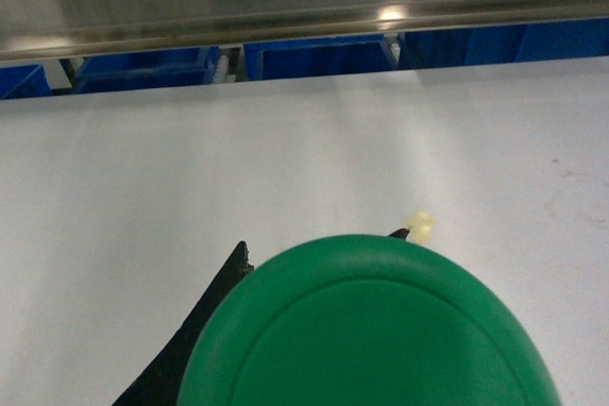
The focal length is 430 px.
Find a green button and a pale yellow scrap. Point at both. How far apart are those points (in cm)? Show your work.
Green button: at (370, 325), depth ≈ 7.2 cm
Pale yellow scrap: at (419, 224), depth ≈ 39.9 cm
Offset in the image plane ≈ 12.4 cm
Depth offset = 39.9 - 7.2 = 32.7 cm
Total distance = sqrt(offset in the image plane^2 + depth offset^2) = sqrt(12.4^2 + 32.7^2) = 35.0 cm
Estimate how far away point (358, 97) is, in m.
0.528
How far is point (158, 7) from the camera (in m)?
0.448
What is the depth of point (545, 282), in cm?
35.3
